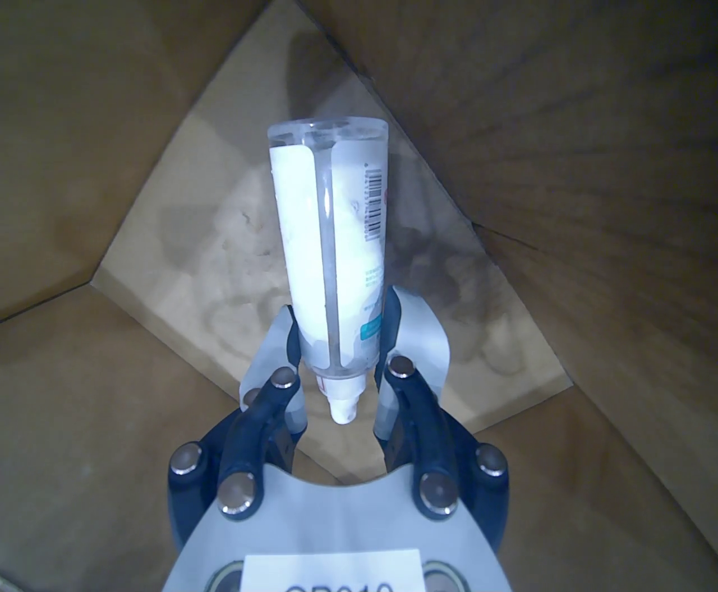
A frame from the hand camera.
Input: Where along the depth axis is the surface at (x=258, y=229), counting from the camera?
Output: 167 millimetres, roughly.
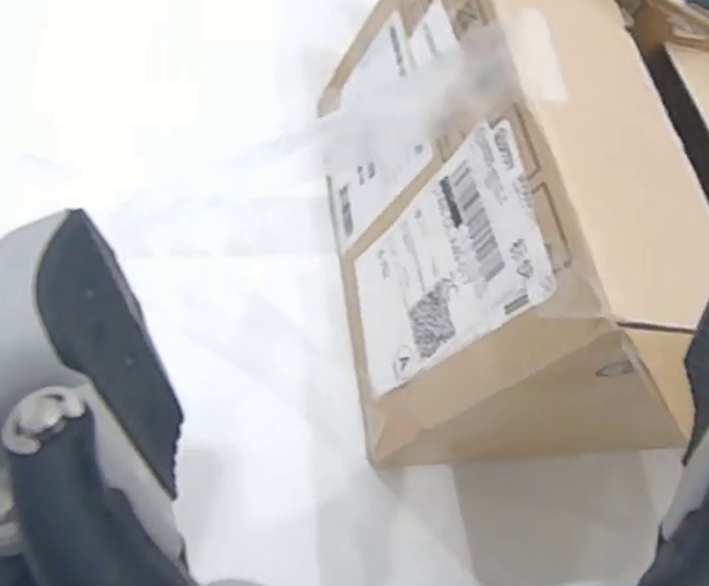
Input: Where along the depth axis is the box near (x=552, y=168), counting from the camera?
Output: 212 millimetres, roughly.
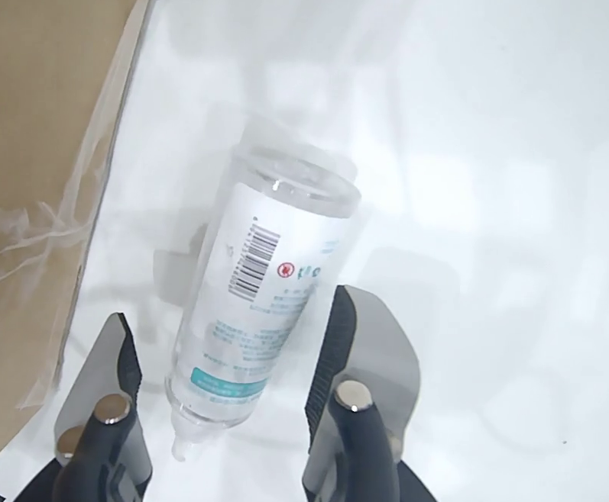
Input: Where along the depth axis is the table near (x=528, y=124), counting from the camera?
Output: 122 millimetres, roughly.
